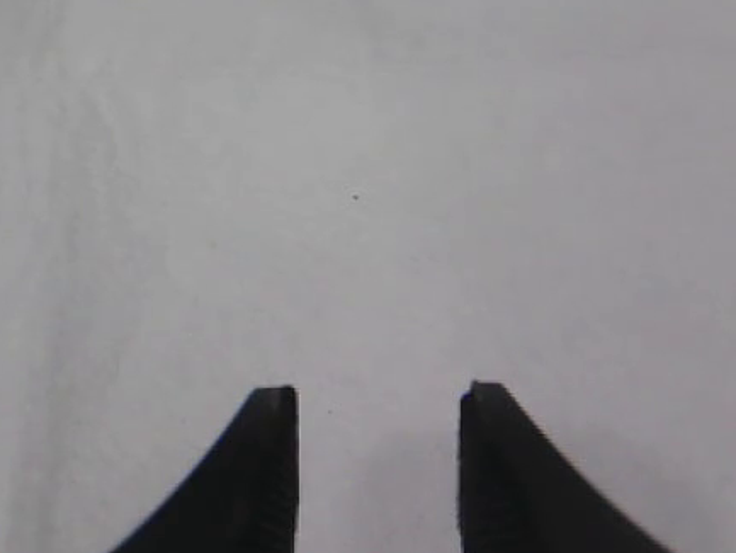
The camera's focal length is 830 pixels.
When the spot at pixel <43, 550> and the spot at pixel <699, 339> are compared by distance to the camera, the closer is the spot at pixel <43, 550>.
Relative to the camera, the spot at pixel <626, 12> is deeper than the spot at pixel <335, 404> by 5.7 in.
The spot at pixel <281, 148> appears at a camera distance of 12.3 in.
The range from the camera to the spot at pixel <79, 215> is 11.1 in.
The spot at pixel <208, 143> lies at roughly 12.2 in from the camera.
